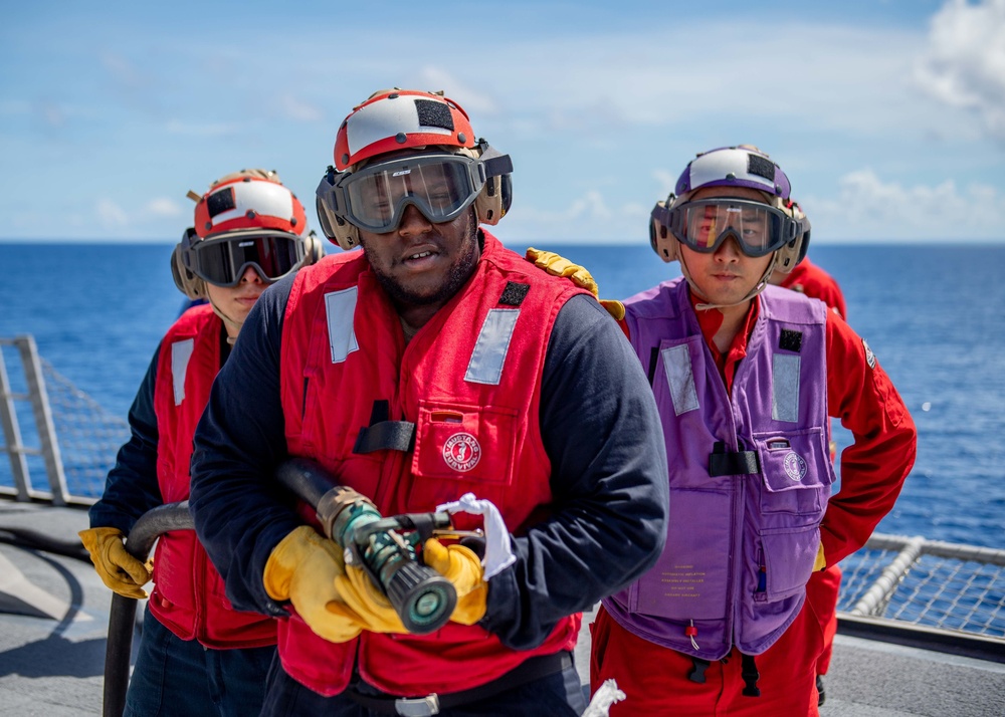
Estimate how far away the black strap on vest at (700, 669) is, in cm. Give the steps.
Edge pixels: (701, 659), (695, 683)
Actual size: about 7.1 cm
Size in pixels = sqrt((701 - 695)^2 + (683 - 659)^2) = 25 px
Focal length: about 930 px
Distance from the camera = focal length * actual size / size in pixels = 930 * 7.1 / 25 = 264.1 cm
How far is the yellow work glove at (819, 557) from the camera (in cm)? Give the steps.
Edge pixels: (822, 541), (814, 572)
Actual size: about 9.9 cm
Size in pixels = sqrt((822 - 814)^2 + (572 - 541)^2) = 32 px
Distance from the camera = focal length * actual size / size in pixels = 930 * 9.9 / 32 = 287.7 cm
